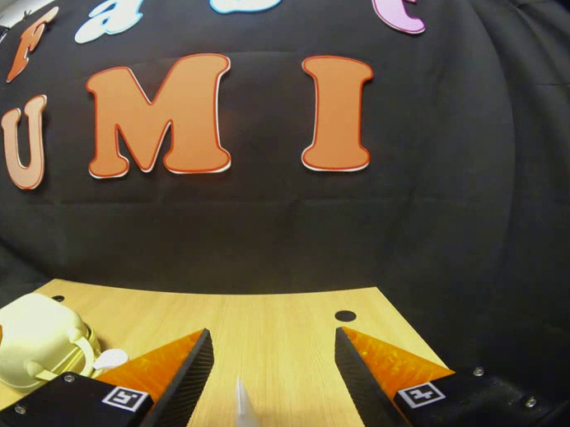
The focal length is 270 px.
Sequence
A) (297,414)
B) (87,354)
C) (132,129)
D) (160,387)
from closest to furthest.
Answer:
(160,387) < (87,354) < (297,414) < (132,129)

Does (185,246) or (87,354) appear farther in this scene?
(185,246)

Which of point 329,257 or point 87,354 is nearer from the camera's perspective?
point 87,354

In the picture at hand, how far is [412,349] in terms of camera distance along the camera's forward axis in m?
0.441

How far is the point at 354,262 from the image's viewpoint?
69.0cm

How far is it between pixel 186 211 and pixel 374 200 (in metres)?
0.449

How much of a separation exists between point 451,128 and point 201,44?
2.112 ft

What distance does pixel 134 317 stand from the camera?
0.557 m

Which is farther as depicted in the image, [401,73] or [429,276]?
[429,276]

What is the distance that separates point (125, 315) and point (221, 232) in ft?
1.233

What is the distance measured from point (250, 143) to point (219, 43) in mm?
271

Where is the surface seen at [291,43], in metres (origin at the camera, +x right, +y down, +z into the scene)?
(0.021, -0.415, 0.456)

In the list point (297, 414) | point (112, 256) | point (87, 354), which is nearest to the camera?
point (87, 354)

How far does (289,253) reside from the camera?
65.6cm

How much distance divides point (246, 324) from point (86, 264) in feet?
1.664

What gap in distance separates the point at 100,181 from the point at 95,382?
61.6 centimetres

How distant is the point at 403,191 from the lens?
62.2cm

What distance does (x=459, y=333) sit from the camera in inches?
22.79

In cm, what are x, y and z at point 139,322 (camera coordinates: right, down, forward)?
(-36.1, 31.2, 53.9)

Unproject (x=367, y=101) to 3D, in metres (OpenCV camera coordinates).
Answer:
(0.190, -0.284, 0.525)

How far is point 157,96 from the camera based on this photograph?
0.464 m

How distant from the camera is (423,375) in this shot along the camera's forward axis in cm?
8.0

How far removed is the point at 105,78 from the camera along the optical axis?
1.402 ft
